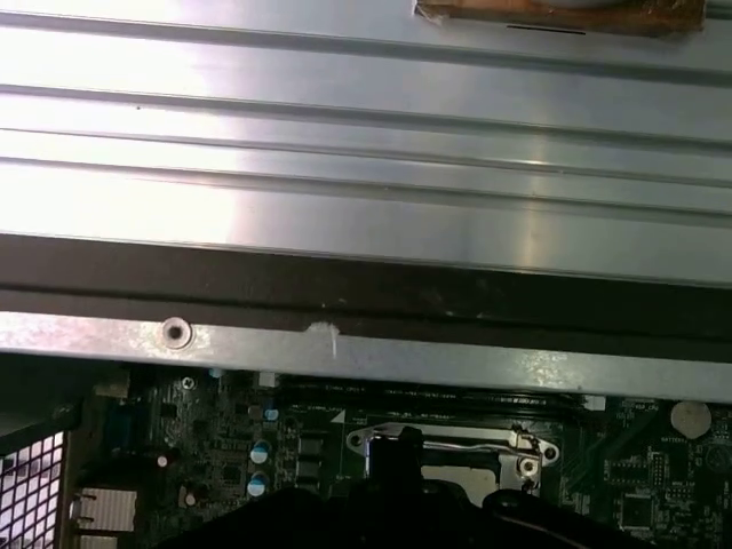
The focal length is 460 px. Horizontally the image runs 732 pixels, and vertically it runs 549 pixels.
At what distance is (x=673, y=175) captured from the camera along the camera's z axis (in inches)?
9.55

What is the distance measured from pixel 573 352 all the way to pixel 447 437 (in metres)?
0.16

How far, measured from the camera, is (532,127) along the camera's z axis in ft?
0.80

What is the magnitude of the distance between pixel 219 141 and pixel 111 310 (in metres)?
0.19

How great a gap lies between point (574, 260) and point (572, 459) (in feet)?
0.33

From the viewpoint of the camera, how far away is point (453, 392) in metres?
0.22

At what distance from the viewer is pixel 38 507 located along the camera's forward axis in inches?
6.59

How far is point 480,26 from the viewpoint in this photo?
0.810ft

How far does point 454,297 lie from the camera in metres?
0.07

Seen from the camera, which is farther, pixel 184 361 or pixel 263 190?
pixel 263 190

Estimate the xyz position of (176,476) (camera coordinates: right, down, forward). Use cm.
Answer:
(-9.1, 9.4, 21.7)

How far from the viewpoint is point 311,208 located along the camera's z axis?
0.24 m

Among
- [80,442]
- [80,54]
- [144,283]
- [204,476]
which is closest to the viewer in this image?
[144,283]

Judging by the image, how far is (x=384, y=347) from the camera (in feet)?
0.23

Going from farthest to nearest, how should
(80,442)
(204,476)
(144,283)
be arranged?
(204,476) > (80,442) > (144,283)

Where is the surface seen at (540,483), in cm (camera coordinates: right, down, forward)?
(8.6, 9.9, 22.0)

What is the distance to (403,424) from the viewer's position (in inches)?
8.66

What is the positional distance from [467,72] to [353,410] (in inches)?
7.32

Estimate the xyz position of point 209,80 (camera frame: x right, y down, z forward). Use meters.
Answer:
(-0.082, -0.106, 0.239)

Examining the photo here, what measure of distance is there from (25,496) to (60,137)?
0.575 feet

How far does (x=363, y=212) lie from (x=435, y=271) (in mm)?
179

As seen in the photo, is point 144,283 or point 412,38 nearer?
point 144,283

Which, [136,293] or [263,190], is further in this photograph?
[263,190]
